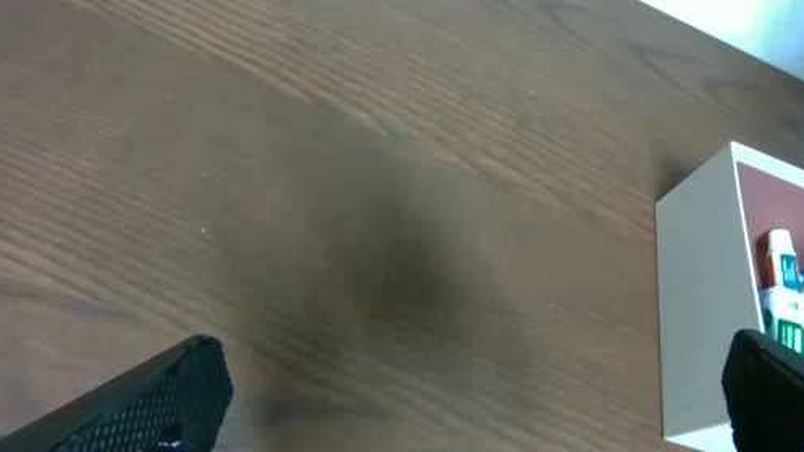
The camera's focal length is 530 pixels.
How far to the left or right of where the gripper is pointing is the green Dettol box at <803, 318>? right: 24.2 cm
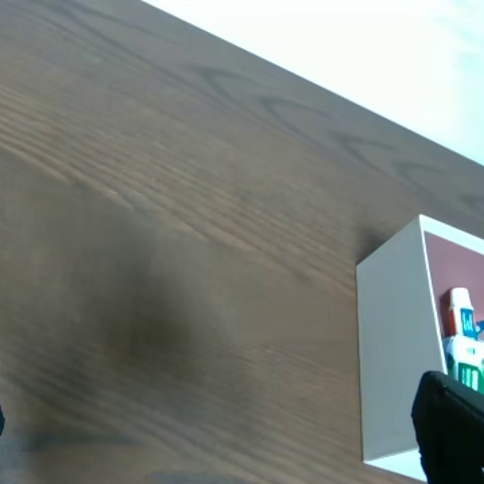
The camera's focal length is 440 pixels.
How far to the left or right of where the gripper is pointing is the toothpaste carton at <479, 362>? right: 24.2 cm
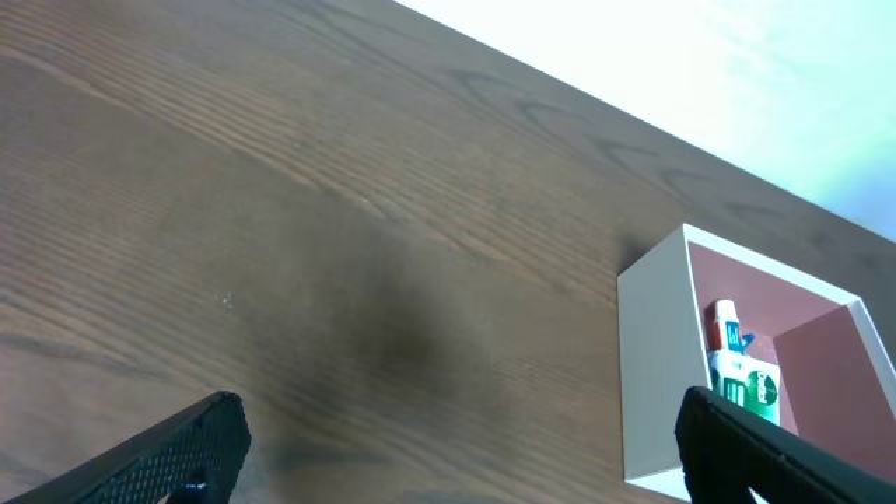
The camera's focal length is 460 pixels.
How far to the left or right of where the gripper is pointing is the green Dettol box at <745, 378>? right: 24.2 cm
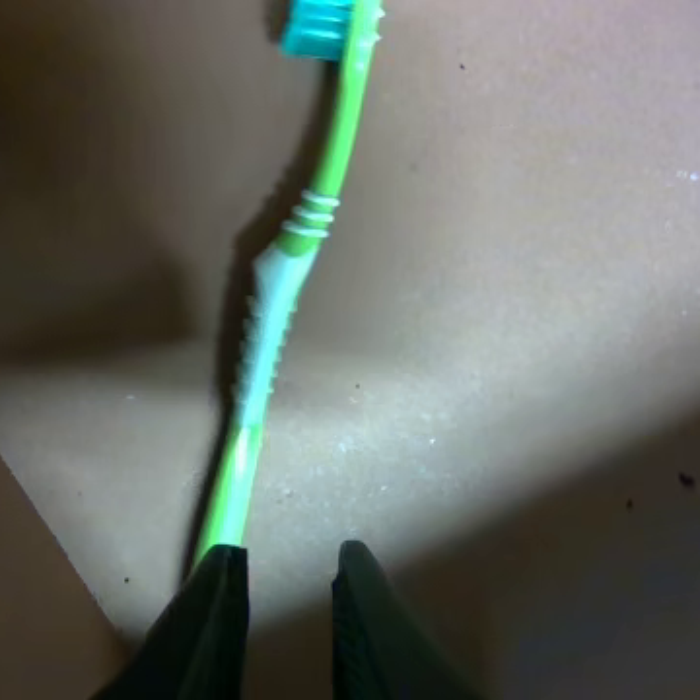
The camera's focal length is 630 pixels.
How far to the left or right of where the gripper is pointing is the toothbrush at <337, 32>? right: 1.3 cm
